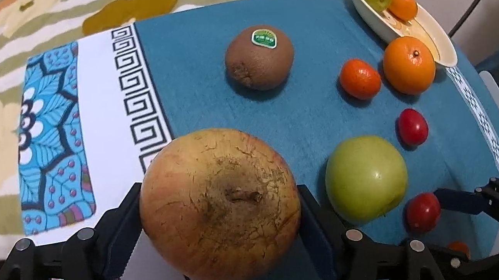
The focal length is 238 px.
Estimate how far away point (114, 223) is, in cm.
7.6
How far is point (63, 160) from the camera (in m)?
0.142
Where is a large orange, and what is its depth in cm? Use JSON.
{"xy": [408, 65], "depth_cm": 16.3}
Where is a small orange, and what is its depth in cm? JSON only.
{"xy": [403, 3], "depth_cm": 23.8}
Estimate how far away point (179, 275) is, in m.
0.116
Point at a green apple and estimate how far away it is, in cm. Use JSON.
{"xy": [367, 179], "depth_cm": 10.3}
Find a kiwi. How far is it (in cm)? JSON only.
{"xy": [260, 57], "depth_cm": 15.4}
